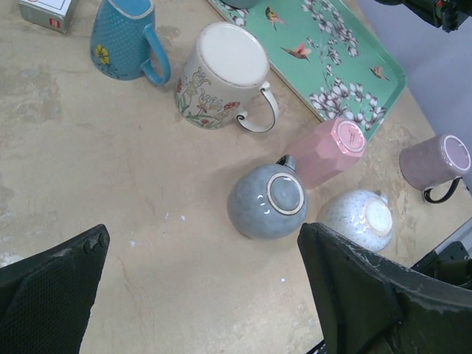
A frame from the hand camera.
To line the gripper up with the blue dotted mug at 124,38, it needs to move 0.118 m to the left.
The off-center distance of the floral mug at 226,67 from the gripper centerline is 0.006 m to the right.
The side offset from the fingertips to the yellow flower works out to 0.157 m to the left.
